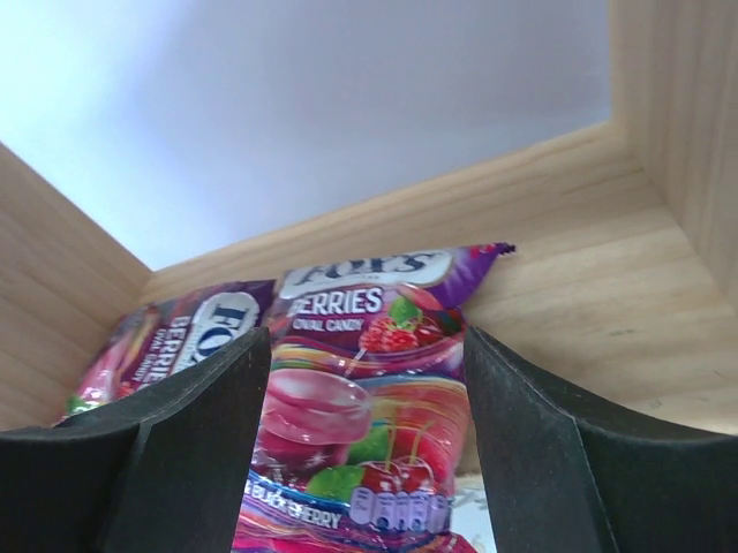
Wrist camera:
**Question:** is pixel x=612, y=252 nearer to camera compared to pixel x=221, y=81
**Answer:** Yes

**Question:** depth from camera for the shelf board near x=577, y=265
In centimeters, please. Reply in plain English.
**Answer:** The camera sees the shelf board near x=577, y=265 at a depth of 22.1 cm.

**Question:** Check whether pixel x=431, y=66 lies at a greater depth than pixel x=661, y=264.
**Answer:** Yes

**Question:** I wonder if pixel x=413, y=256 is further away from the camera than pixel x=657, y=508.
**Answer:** Yes

